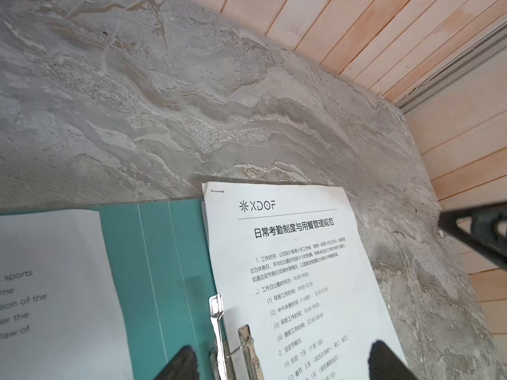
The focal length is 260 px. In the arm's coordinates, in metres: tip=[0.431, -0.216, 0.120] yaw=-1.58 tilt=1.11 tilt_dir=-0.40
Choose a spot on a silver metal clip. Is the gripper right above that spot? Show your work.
Silver metal clip: pixel (225, 377)
Going straight down, the gripper lands at: (182, 360)
Gap right in the picture ≈ 0.030 m
Gap up in the picture ≈ -0.010 m
Picture right, in the arm's axes = (cos(yaw), sin(yaw)) = (cos(-1.58), sin(-1.58)) = (-0.009, -1.000)
Picture up, in the arm's axes = (-sin(yaw), cos(yaw)) = (1.000, -0.009)
Move = gap right × picture right + gap up × picture up = 0.030 × (-0.009, -1.000) + (-0.010) × (1.000, -0.009) = (-0.010, -0.030) m
Goal = tip + move = (0.431, -0.216) + (-0.010, -0.030) = (0.421, -0.246) m
Distance to move = √((-0.010)² + (-0.030)²) = 0.032 m
Lined up (within 0.02 m)? 0.032 ≥ 0.02, so no
